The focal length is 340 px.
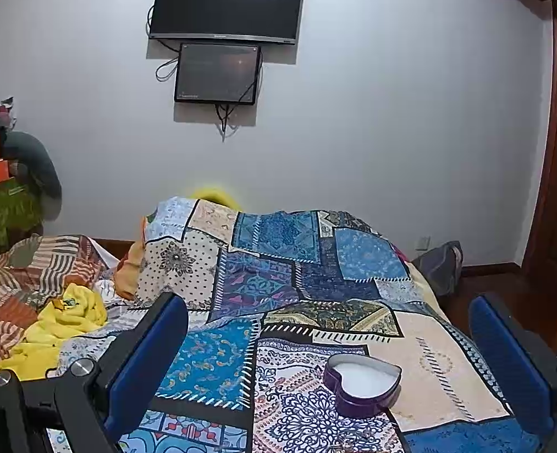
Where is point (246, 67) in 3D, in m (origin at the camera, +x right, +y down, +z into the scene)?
(-0.165, -0.725, 1.437)

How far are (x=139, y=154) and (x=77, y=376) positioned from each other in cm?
170.8

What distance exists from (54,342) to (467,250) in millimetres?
2181

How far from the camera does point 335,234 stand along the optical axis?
1.003m

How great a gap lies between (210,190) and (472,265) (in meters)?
1.726

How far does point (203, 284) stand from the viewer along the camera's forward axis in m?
0.778

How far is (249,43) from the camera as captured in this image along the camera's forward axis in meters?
1.435

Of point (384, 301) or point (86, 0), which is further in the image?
point (86, 0)

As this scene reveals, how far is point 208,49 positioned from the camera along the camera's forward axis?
54.87 inches

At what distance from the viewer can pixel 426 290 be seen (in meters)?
0.882

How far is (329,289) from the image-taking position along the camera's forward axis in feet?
2.723

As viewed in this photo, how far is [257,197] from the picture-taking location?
1.720 m

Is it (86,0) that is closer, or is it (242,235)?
(242,235)

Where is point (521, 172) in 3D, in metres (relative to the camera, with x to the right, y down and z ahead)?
(1.591, -0.338, 1.789)

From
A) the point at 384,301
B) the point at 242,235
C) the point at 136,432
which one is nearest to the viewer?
the point at 136,432

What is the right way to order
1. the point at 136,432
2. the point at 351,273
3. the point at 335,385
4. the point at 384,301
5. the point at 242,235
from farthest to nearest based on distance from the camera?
the point at 242,235 > the point at 351,273 > the point at 384,301 > the point at 335,385 > the point at 136,432

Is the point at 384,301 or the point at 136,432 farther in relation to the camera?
the point at 384,301

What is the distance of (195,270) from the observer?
0.800 metres

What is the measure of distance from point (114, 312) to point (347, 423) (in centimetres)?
59.4

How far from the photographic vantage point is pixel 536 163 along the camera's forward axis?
176.2cm

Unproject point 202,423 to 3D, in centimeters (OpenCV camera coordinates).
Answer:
(-9.0, 21.5, 31.9)

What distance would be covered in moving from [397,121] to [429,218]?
609 millimetres

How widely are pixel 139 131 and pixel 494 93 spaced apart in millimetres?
2025
